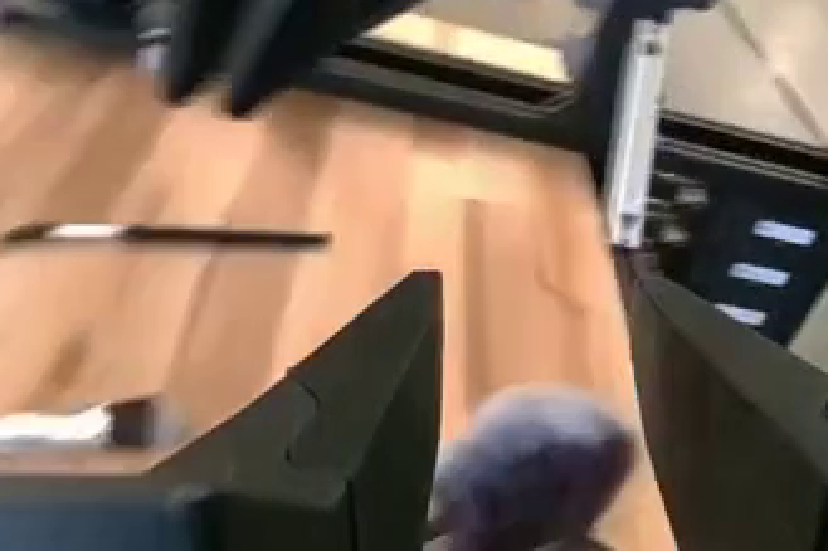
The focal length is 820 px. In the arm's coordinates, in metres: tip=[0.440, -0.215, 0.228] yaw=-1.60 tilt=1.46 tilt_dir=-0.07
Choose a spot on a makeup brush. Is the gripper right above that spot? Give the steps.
Makeup brush: at (532, 474)
Going straight down, the gripper lands: below the image
Error right in the image ≈ 0.027 m
Error up in the image ≈ 0.047 m
Image right, in the arm's axes = (cos(yaw), sin(yaw)) = (cos(-1.60), sin(-1.60)) = (-0.029, -1.000)
Image up, in the arm's axes = (-sin(yaw), cos(yaw)) = (1.000, -0.029)
Move = error right · image right + error up · image up = 0.027 · (-0.029, -1.000) + 0.047 · (1.000, -0.029) = (0.046, -0.028) m
Target = tip + move = (0.440, -0.215) + (0.046, -0.028) = (0.486, -0.243) m
Distance to move = √(0.046² + (-0.028)²) = 0.054 m
Lined up (within 0.02 m)? 0.054 ≥ 0.02, so no
